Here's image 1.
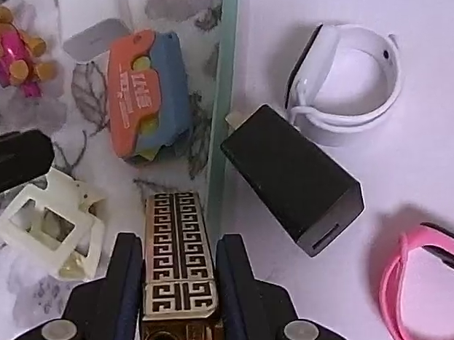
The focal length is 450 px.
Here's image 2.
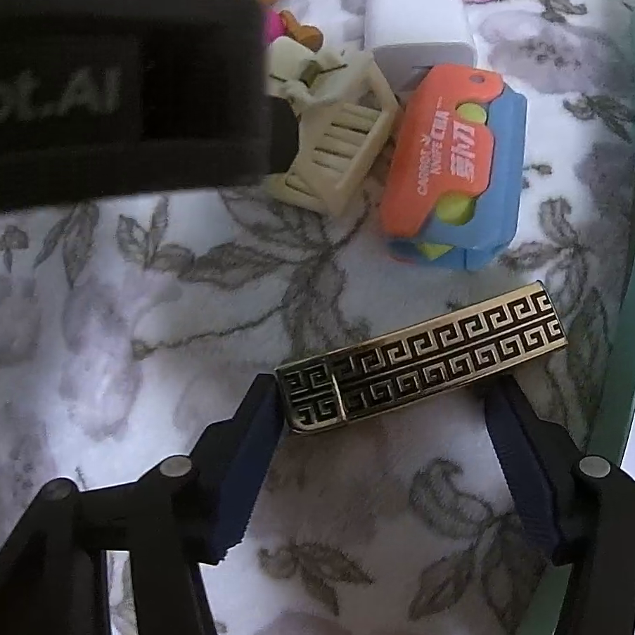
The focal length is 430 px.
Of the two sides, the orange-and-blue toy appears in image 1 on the left.
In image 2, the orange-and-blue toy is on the right.
